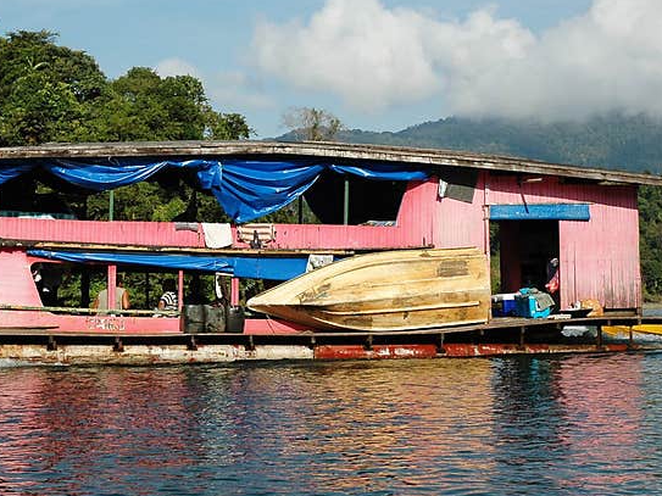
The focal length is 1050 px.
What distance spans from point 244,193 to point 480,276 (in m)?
7.49

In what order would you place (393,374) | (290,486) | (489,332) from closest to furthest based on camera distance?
1. (290,486)
2. (393,374)
3. (489,332)

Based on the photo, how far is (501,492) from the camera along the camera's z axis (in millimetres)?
13772

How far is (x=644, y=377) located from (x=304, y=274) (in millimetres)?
9635

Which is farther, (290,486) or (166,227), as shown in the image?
(166,227)

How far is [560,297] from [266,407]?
15038 millimetres

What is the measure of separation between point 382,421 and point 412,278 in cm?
1125

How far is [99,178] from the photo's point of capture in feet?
101

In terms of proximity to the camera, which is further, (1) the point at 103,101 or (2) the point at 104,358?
(1) the point at 103,101

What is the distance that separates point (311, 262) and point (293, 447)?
14.6 meters

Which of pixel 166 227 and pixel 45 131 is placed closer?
pixel 166 227

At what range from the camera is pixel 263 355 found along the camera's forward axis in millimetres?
30393

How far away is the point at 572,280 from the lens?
111 feet

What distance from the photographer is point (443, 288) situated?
30928 mm

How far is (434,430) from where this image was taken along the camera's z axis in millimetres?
18563

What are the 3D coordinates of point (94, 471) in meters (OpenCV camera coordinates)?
(-3.47, 3.28, 15.26)

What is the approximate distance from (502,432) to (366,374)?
926cm

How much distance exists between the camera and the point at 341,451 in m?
16.6

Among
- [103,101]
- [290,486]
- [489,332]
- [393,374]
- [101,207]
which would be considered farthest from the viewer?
[103,101]

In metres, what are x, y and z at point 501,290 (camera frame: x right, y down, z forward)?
(6.50, 1.63, 40.20)

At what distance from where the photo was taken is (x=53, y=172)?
30606 millimetres

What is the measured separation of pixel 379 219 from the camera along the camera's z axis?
35742 mm

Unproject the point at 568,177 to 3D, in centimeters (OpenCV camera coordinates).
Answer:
(754, -224, 3372)
